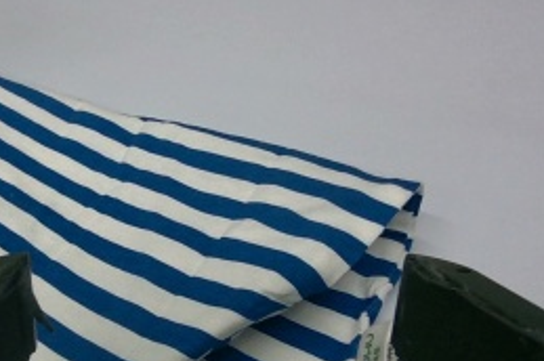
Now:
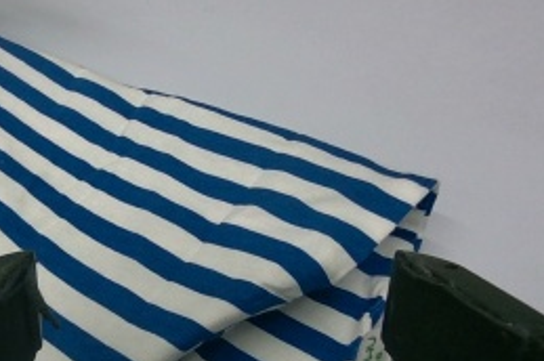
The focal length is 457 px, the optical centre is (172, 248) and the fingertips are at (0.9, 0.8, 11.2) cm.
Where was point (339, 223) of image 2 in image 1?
[331, 230]
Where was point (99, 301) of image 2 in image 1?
[113, 318]
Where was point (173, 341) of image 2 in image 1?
[184, 350]
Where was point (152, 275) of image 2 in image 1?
[160, 291]
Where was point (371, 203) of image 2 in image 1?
[359, 208]
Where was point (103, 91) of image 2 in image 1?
[103, 121]
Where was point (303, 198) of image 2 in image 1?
[295, 208]
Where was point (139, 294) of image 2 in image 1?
[149, 310]
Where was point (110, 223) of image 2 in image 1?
[117, 245]
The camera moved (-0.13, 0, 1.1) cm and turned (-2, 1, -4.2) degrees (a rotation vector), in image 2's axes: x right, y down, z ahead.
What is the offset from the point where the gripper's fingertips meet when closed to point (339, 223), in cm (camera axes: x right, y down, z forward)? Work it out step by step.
In image 1: (331, 230)
Lens distortion: small
Corrected for the turn = (331, 230) rotated by (2, -1, 4.2) degrees = (324, 226)
Parallax in x = 324 − 339 = -15 px
Pixels from centre = 324 − 172 = 152 px
Depth = (focal length × move right − pixels from centre × move ahead) / parallax = (457 × (-0.13) − 152 × 1.1) / (-15) = (-59.41 − 167.2) / (-15) = -226.61 / (-15) = 15.1 cm
Right of the camera = (x − centre x) × depth / focal length = (339 − 172) × 15.1 / 457 = 5.5 cm
Down from the camera = (y − centre y) × depth / focal length = (223 − 248) × 15.1 / 457 = -0.8 cm
Offset = (right, down, depth) − fingertips = (5.5, -0.8, 15.1) − (0.9, 0.8, 11.2) = (4.6, -1.6, 3.9) cm
Would closing now pinch that exact spot? no
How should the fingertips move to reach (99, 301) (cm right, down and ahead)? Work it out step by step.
In image 1: (113, 318)
Lens distortion: small
Corrected for the turn = (113, 318) rotated by (2, -1, 4.2) degrees = (101, 297)
Parallax in y = 297 − 301 = -4 px, too small to triangulate
Depth ≈ 15.5 cm
Right of the camera = (x − centre x) × depth / focal length = (99 − 172) × 15.5 / 457 = -2.5 cm
Down from the camera = (y − centre y) × depth / focal length = (301 − 248) × 15.5 / 457 = 1.8 cm
Offset = (right, down, depth) − fingertips = (-2.5, 1.8, 15.5) − (0.9, 0.8, 11.2) = (-3.4, 1.0, 4.3) cm
Would closing now pinch that exact spot? no
